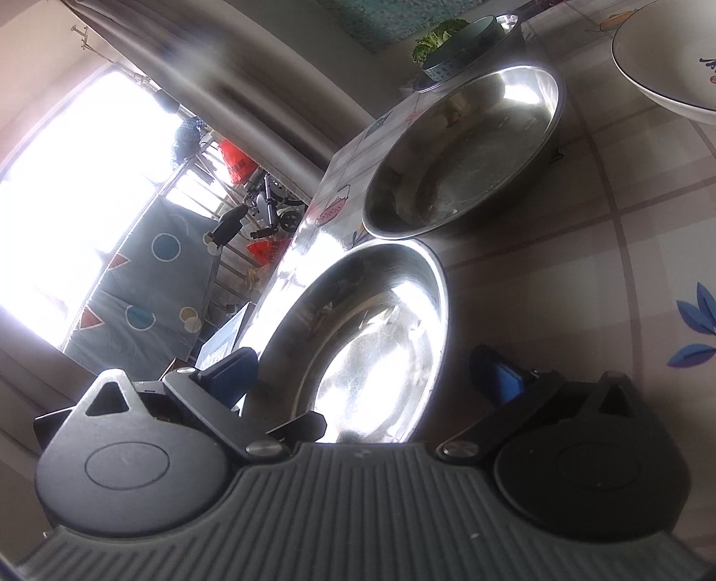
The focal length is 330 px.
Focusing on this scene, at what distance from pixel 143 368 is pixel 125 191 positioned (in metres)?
1.32

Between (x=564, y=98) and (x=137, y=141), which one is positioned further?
(x=137, y=141)

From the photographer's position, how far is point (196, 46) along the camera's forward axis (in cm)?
131.5

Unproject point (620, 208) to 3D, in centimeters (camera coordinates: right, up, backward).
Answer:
(12.9, 3.2, -12.8)

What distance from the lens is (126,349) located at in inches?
69.52

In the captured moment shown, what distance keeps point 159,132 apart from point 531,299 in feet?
9.86

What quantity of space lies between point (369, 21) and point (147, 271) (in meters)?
2.23

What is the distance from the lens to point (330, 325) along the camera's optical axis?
224 millimetres

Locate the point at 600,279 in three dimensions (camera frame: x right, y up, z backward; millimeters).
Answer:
(107, -3, -123)

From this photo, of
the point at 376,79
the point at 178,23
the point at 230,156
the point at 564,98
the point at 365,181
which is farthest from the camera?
the point at 230,156

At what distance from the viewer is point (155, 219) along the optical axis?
209.3cm

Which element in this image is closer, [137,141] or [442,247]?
[442,247]

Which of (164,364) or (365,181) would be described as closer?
(365,181)

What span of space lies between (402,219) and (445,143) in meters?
0.09

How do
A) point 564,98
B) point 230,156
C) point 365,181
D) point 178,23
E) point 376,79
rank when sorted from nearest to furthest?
1. point 564,98
2. point 365,181
3. point 178,23
4. point 376,79
5. point 230,156

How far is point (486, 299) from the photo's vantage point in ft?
0.57

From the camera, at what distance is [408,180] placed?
0.30 metres

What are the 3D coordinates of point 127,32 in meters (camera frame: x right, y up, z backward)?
(-1.246, 1.272, -1.068)

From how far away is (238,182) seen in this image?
217.3 centimetres

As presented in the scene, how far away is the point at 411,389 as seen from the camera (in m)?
0.15

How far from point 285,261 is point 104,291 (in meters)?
2.04

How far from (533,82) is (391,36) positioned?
6.660 ft

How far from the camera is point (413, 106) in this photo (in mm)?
477
